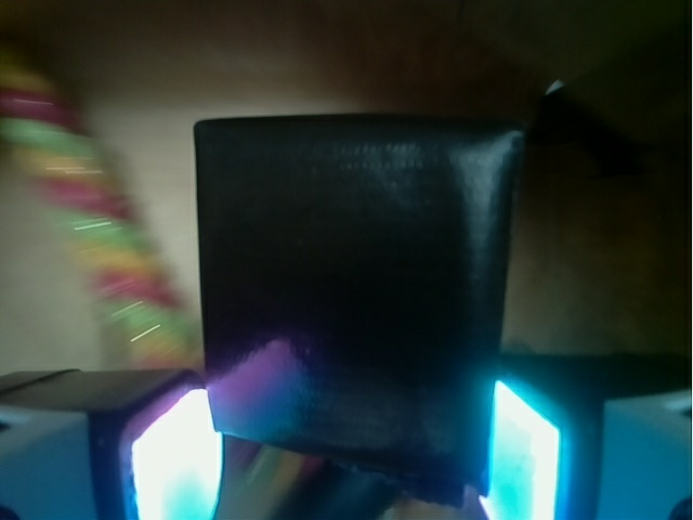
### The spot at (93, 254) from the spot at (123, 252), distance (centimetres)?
1.0 centimetres

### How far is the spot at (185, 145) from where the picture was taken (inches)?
4.6 inches

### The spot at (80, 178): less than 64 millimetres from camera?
no

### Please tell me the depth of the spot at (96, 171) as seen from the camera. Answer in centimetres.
11.2 centimetres

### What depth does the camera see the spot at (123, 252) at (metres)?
0.115 metres

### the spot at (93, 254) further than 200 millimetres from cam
no

